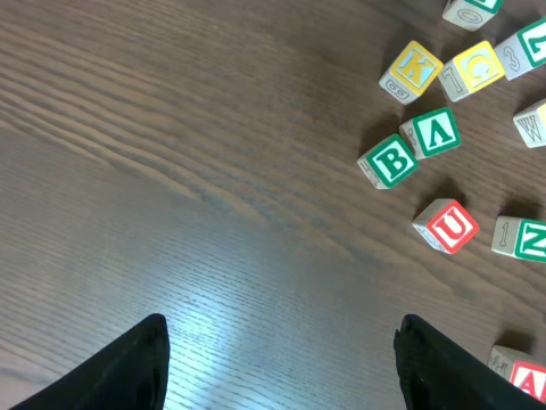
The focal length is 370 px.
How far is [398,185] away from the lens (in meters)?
0.299

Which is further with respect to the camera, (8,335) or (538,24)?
(8,335)

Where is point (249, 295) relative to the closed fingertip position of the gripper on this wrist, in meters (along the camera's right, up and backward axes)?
(-0.020, -0.040, -0.208)

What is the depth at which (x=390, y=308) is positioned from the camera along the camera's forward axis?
0.989 feet

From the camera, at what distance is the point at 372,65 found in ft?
0.973

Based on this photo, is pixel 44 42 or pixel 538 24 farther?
pixel 44 42

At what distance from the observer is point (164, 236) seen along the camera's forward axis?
30.3cm

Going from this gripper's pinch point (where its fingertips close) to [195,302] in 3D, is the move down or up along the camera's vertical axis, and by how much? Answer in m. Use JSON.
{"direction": "down", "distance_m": 0.046}

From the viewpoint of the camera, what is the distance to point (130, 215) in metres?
0.303

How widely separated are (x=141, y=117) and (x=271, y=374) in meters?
0.235

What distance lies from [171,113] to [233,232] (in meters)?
0.109

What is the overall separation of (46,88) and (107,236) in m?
0.130

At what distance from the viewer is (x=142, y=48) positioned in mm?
299

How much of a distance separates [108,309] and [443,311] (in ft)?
0.904

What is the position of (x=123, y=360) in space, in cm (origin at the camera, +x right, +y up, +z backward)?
(-2.9, -3.0, -7.1)

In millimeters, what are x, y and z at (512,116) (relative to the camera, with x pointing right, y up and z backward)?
(195, 72, -295)

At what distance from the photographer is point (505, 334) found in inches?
11.83

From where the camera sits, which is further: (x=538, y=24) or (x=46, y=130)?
(x=46, y=130)

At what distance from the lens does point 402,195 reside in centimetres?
29.9

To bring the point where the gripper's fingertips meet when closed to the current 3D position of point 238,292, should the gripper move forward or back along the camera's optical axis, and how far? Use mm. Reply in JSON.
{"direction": "forward", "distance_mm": 208}

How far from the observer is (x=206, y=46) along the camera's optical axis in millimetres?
298

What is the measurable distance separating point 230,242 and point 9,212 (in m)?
0.183

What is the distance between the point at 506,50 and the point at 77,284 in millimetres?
388

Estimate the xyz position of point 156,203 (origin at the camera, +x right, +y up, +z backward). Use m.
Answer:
(-0.095, 0.001, -0.302)

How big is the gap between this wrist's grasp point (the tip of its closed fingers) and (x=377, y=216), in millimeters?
222
